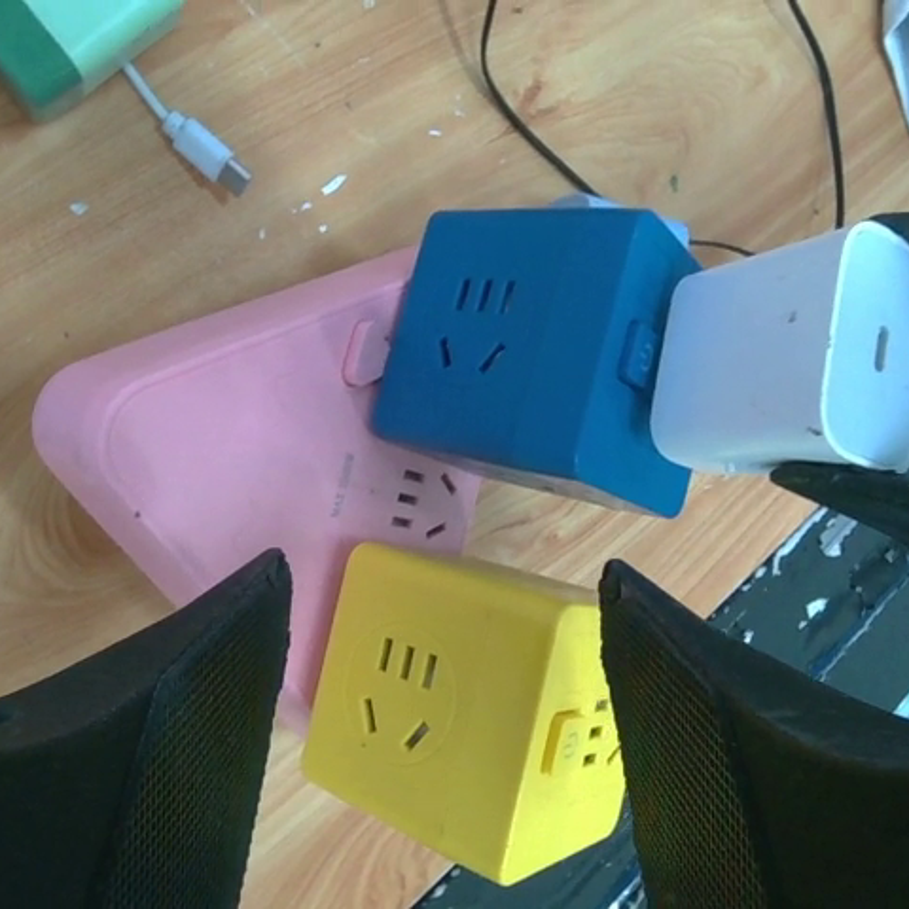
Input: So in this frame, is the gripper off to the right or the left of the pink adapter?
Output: Right.
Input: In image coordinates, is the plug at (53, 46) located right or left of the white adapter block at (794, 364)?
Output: Left.
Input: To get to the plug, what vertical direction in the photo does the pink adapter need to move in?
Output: Up.
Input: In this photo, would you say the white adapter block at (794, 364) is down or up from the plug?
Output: Down.
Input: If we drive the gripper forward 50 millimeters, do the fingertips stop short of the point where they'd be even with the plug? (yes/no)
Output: Yes.
